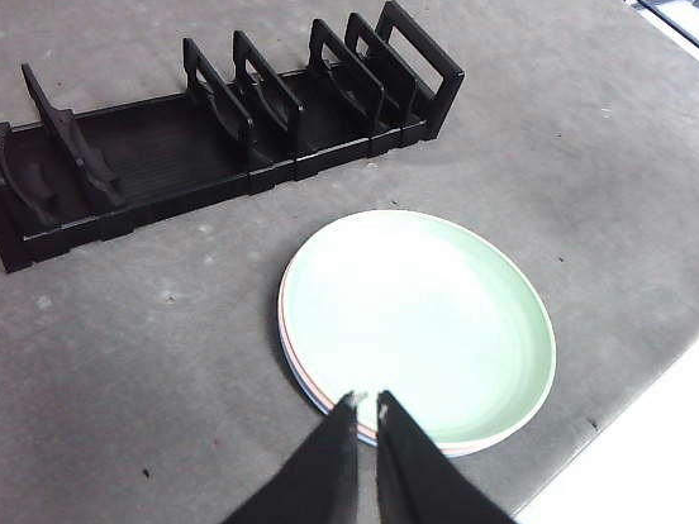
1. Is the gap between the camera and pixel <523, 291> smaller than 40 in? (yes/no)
yes
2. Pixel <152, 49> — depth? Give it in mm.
Around 573 mm.
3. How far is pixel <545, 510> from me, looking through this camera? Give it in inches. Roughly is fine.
15 in or so.
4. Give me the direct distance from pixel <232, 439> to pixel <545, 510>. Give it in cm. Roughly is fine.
The distance is about 22 cm.
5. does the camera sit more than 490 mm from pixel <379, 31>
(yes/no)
yes
